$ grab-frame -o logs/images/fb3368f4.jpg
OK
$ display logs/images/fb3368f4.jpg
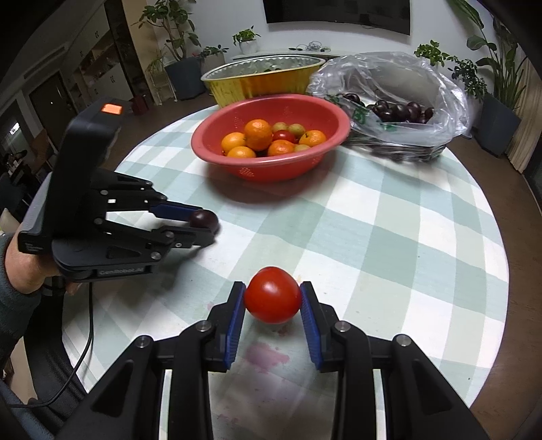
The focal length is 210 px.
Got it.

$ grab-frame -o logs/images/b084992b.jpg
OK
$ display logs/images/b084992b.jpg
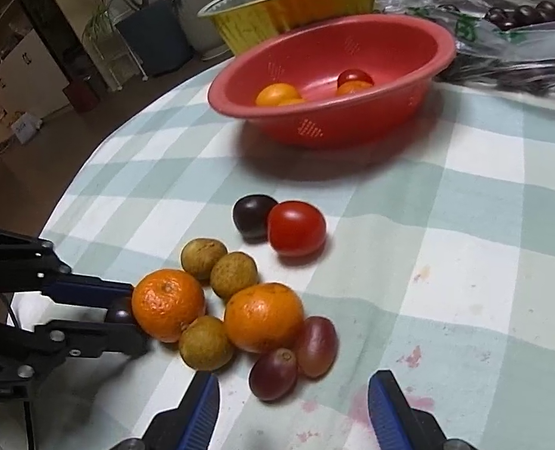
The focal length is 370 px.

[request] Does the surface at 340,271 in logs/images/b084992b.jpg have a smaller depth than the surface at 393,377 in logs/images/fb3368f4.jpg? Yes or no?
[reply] No
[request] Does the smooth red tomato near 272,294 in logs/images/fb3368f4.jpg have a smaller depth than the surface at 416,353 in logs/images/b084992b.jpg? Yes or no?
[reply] Yes
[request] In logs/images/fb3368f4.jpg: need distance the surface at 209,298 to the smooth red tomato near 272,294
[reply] Roughly 9.1cm
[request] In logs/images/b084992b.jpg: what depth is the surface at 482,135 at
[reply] Roughly 22.8cm
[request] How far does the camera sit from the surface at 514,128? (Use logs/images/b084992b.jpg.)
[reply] Roughly 22.4cm
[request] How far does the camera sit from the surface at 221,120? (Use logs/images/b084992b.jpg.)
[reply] Roughly 36.7cm
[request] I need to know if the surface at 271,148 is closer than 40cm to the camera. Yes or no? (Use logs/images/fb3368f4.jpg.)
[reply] Yes
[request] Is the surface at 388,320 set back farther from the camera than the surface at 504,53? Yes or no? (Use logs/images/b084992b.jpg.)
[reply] No
